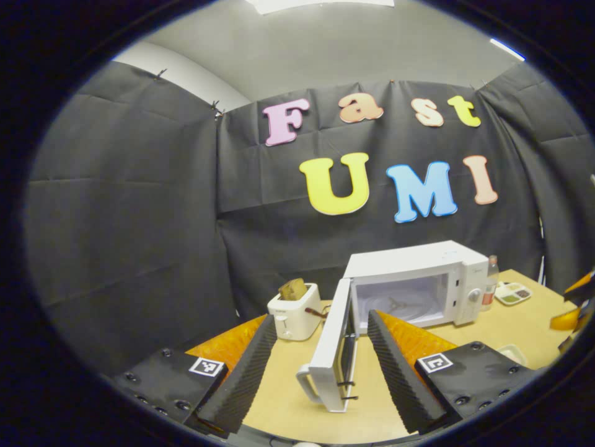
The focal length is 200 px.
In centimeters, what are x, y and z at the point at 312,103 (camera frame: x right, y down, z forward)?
(7.7, -90.3, 108.5)

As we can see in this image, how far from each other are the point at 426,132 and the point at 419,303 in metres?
1.039

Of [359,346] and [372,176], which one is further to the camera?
[372,176]

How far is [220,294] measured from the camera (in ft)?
3.031

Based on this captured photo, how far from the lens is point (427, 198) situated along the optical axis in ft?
2.795

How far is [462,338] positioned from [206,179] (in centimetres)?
139.9

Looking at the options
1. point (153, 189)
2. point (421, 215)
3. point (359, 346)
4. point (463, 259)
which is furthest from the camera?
point (421, 215)

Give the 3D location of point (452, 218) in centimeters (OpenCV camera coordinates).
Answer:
(81.3, -3.2, 81.4)

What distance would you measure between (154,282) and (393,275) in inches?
36.13

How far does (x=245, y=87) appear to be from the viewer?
194.0 centimetres

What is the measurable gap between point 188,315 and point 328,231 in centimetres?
83.9

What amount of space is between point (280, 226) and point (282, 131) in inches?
25.93

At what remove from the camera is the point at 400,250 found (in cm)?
69.7

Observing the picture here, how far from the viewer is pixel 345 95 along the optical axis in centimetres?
103.6

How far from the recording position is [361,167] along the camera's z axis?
945mm

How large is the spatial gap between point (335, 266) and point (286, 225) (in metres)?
0.337

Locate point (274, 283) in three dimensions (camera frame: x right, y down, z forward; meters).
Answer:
(-0.127, 0.356, 0.994)

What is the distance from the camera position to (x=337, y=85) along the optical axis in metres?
1.068

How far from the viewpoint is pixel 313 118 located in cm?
106.2

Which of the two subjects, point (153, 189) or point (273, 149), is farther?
point (273, 149)

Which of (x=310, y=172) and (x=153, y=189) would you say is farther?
(x=310, y=172)

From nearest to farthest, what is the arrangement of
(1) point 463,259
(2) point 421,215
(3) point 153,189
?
(1) point 463,259 < (3) point 153,189 < (2) point 421,215

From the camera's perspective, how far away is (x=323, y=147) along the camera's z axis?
40.02 inches
